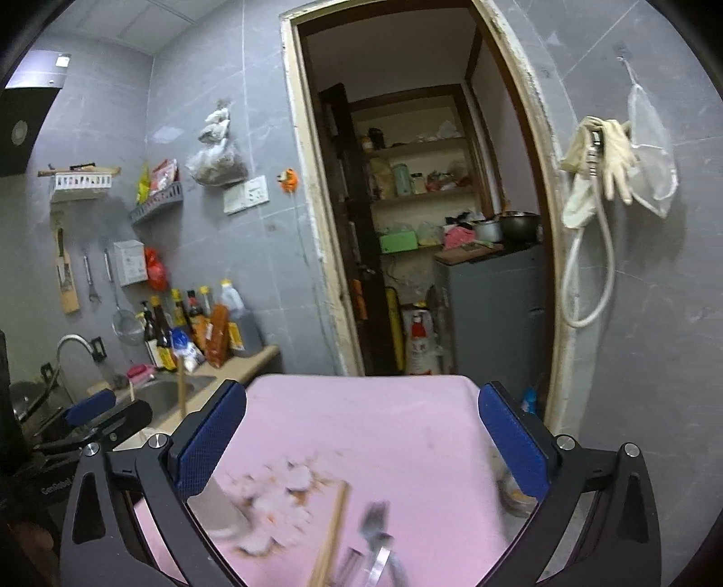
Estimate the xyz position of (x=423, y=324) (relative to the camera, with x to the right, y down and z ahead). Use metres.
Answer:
(0.417, 0.150, 1.772)

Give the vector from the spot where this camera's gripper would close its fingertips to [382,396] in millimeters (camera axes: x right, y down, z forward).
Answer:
(43, 140, 366)

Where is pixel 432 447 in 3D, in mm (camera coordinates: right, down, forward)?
(102, 202, 338)

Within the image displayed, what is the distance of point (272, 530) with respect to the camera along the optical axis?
9.16 inches

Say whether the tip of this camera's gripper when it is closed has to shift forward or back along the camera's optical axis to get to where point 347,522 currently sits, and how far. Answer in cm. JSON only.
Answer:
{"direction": "forward", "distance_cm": 11.4}

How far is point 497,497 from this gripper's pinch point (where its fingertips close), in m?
0.273

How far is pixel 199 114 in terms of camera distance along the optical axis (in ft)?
2.424

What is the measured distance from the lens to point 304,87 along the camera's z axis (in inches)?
26.77

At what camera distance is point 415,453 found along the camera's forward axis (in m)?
0.337

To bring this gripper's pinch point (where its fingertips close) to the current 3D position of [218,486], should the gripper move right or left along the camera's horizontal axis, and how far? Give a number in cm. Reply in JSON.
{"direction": "left", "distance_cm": 15.9}

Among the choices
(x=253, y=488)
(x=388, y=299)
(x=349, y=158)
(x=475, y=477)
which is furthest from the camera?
(x=388, y=299)

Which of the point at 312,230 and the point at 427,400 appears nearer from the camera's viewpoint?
the point at 427,400

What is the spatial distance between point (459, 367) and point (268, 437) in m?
0.961

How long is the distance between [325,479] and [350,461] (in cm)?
4.7

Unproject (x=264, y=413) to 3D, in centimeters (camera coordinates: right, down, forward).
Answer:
(-18.5, 21.9, 49.3)

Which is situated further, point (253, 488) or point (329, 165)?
point (329, 165)

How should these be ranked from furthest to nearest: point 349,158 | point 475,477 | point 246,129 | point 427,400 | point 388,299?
1. point 388,299
2. point 349,158
3. point 246,129
4. point 427,400
5. point 475,477

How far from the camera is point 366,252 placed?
5.265 ft

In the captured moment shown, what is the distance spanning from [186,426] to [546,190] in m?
0.910

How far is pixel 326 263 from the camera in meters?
0.803

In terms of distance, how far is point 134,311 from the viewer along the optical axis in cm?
80.8

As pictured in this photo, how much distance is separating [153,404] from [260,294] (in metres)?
0.560

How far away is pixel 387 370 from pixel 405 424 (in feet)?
4.451

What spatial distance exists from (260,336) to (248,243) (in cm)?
31.6

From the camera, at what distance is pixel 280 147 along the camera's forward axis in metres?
0.728

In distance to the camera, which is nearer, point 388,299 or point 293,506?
point 293,506

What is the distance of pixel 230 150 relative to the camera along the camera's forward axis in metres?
0.698
